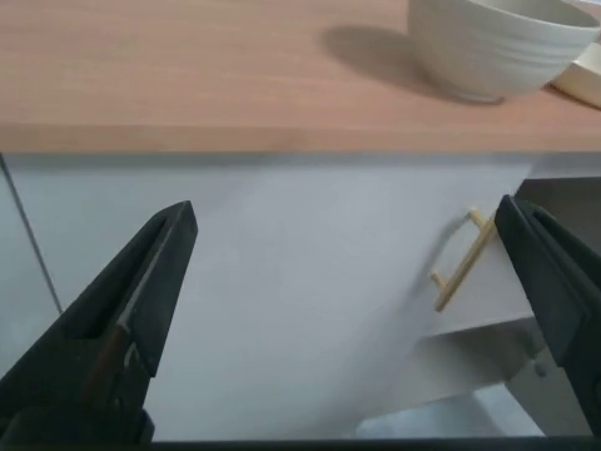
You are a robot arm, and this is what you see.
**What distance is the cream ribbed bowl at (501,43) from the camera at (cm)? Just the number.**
23.5

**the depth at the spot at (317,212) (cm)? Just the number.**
28.5

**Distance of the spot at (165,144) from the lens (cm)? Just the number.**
19.6

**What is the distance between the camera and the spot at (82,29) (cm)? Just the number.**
26.2

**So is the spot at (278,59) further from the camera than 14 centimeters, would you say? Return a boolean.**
True

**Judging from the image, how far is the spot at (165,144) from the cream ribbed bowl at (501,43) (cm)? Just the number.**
19.8

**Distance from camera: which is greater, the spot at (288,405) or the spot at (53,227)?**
spot at (288,405)

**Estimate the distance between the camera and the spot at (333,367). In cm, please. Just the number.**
50.2

